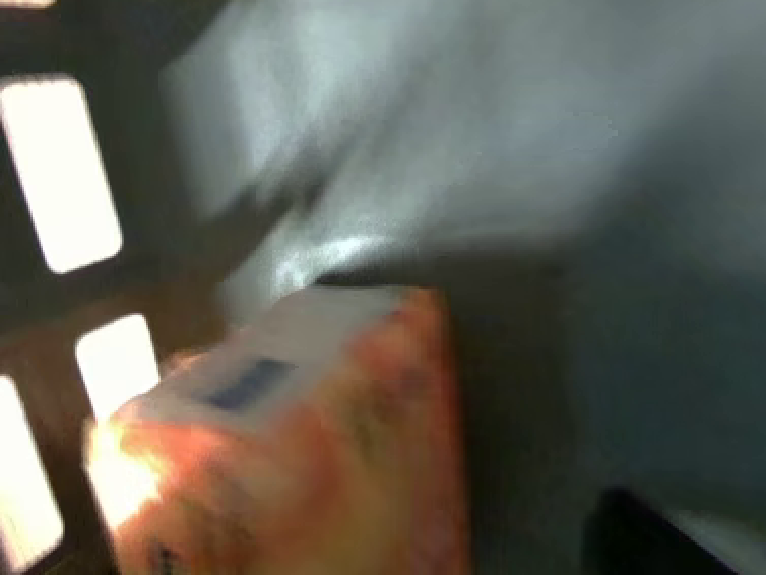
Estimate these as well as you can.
**The orange box seen at <307, 474>: nearer than 3 inches to the end effector's fingertips?**
yes

